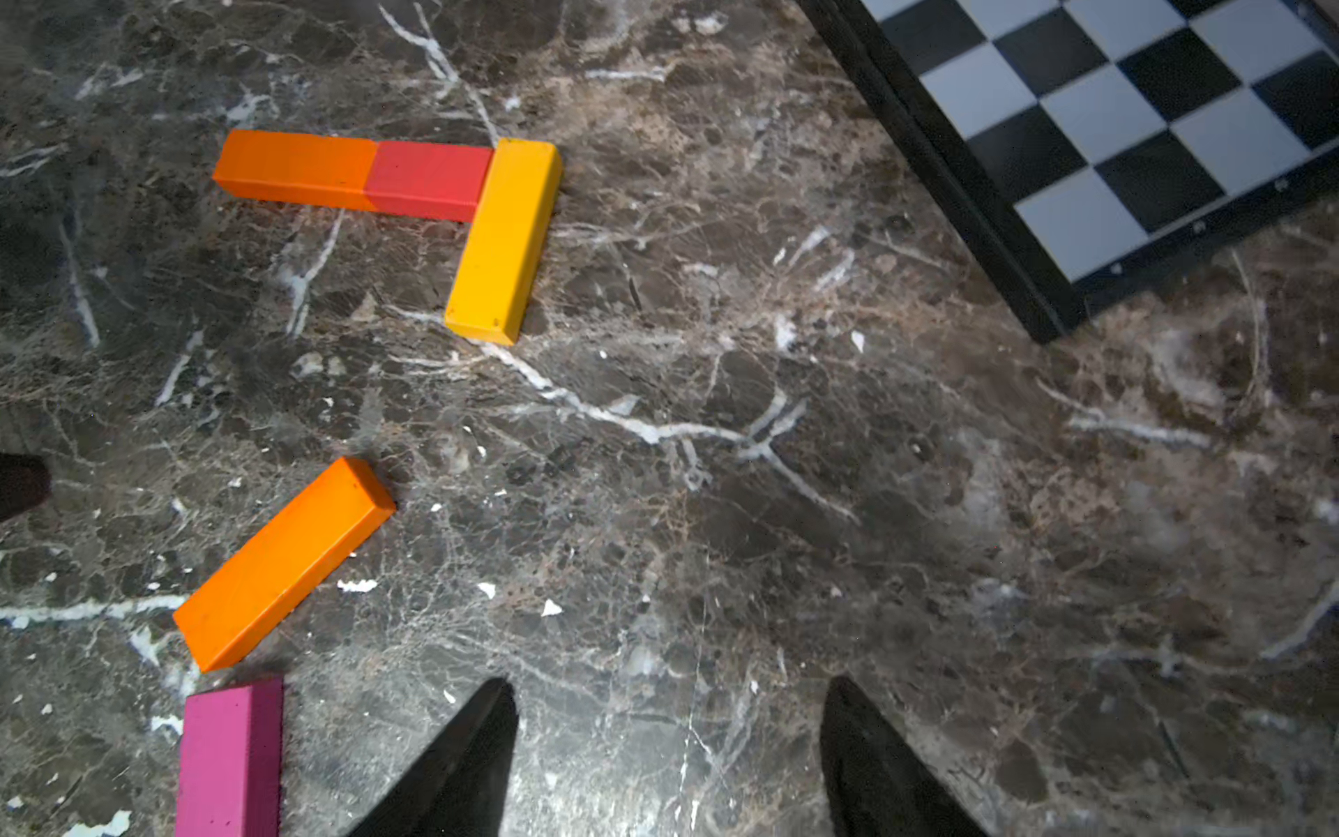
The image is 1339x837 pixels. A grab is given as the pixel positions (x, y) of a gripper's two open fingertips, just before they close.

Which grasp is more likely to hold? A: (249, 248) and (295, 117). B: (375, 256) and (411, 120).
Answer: B

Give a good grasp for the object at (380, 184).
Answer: [[403, 256], [434, 123]]

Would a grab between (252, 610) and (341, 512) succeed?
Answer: No

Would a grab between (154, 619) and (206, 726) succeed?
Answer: No

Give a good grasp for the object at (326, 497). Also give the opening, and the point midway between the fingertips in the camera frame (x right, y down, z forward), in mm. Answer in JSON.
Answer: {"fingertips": [[269, 513], [327, 611]], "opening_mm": 52, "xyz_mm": [-158, 53, 202]}

